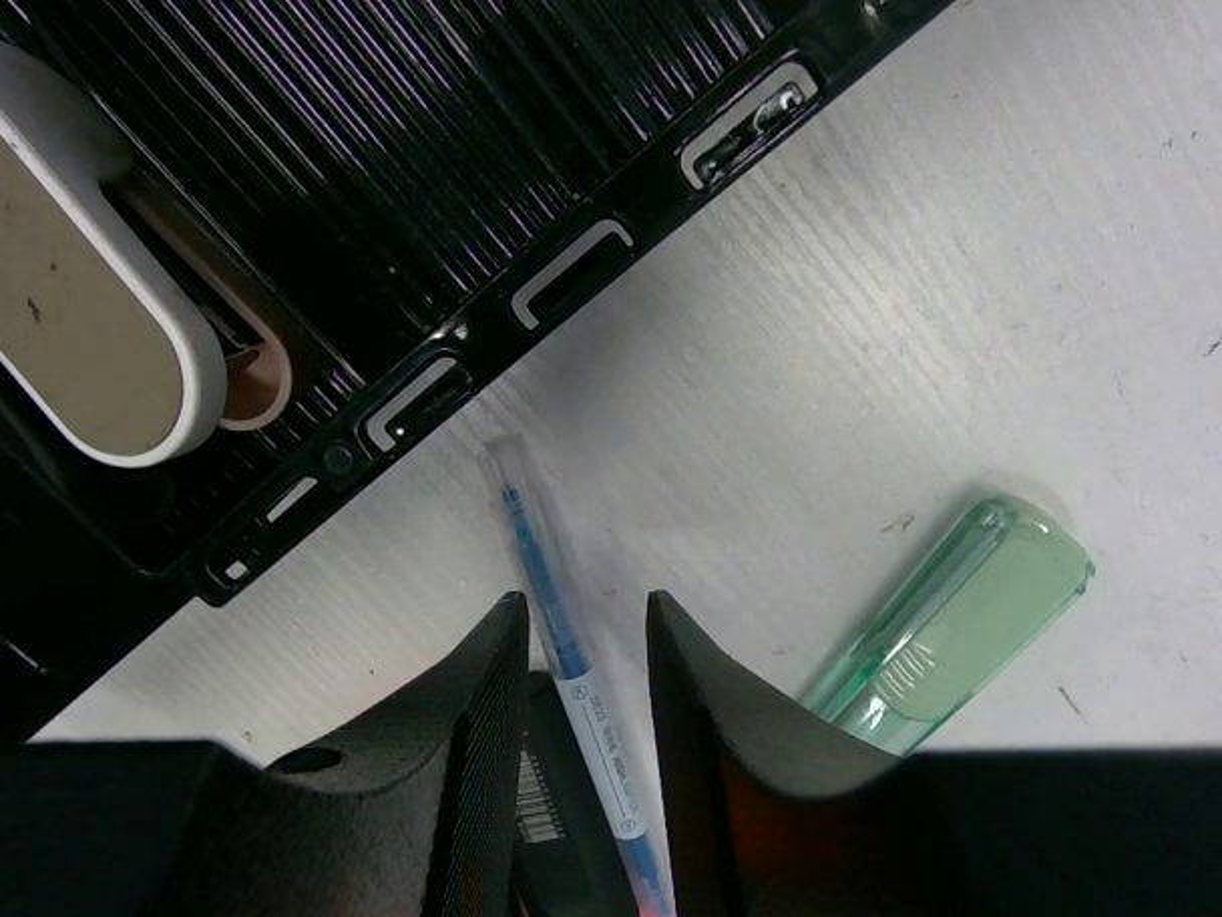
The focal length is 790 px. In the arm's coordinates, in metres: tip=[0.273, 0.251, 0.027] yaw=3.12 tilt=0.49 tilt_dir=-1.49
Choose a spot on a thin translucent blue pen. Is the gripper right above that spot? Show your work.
Thin translucent blue pen: at (541, 562)
Spot straight below the gripper: (593, 542)
Offset right in the image ≈ -0.011 m
Offset up in the image ≈ -0.003 m
Image right, in the arm's axes = (cos(yaw), sin(yaw)) = (cos(3.12), sin(3.12)) = (-1.000, 0.022)
Image up, in the arm's axes = (-sin(yaw), cos(yaw)) = (-0.022, -1.000)
Move = offset right × image right + offset up × image up = -0.011 × (-1.000, 0.022) + (-0.003) × (-0.022, -1.000) = (0.011, 0.003) m
Target = tip + move = (0.273, 0.251) + (0.011, 0.003) = (0.284, 0.254) m
Distance to move = √(0.011² + 0.003²) = 0.011 m
Lined up (within 0.02 m)? 0.011 < 0.02, so yes
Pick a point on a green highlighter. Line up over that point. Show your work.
Green highlighter: at (1005, 574)
Spot straight below the gripper: (593, 542)
Offset right in the image ≈ 0.082 m
Offset up in the image ≈ 0.001 m
Image right, in the arm's axes = (cos(yaw), sin(yaw)) = (cos(3.12), sin(3.12)) = (-1.000, 0.022)
Image up, in the arm's axes = (-sin(yaw), cos(yaw)) = (-0.022, -1.000)
Move = offset right × image right + offset up × image up = 0.082 × (-1.000, 0.022) + 0.001 × (-0.022, -1.000) = (-0.082, 0.001) m
Target = tip + move = (0.273, 0.251) + (-0.082, 0.001) = (0.191, 0.252) m
Distance to move = √((-0.082)² + 0.001²) = 0.082 m
Lined up already (within 0.02 m)? 0.082 ≥ 0.02, so no
